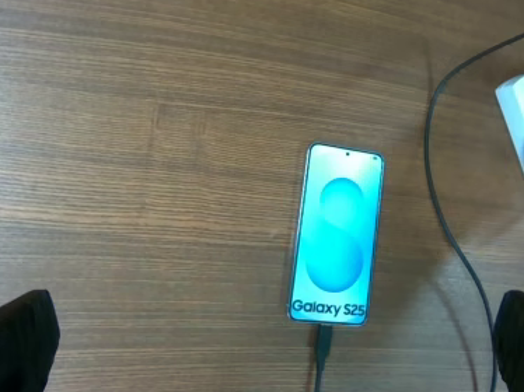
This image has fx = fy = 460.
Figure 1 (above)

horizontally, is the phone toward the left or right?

Right

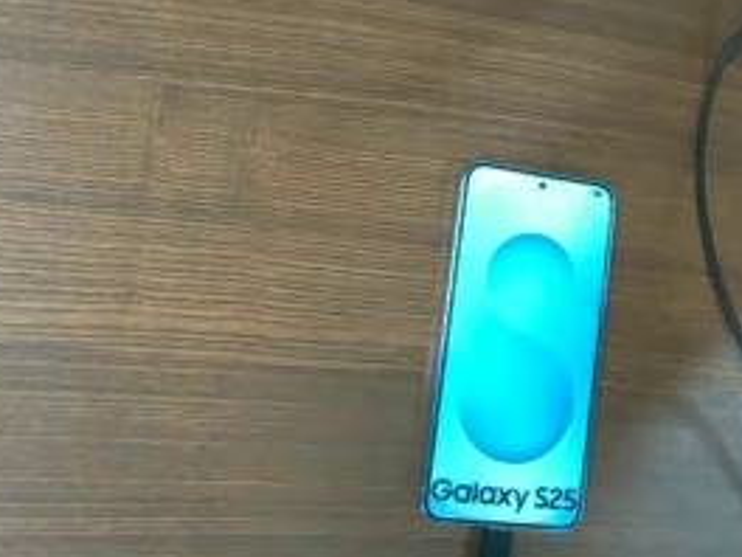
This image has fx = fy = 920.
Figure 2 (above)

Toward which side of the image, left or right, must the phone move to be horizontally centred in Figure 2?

Left

